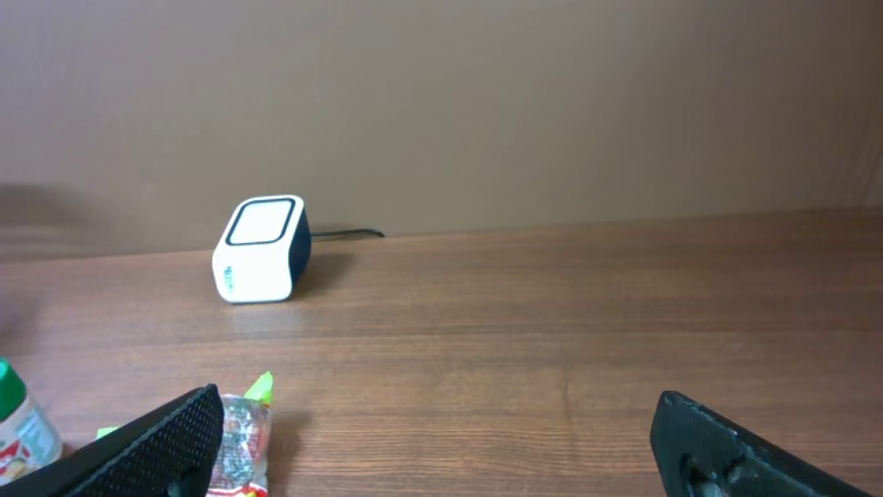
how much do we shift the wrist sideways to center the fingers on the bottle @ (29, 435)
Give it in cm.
left: 27.6 cm
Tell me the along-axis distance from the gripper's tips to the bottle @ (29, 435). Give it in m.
0.146 m
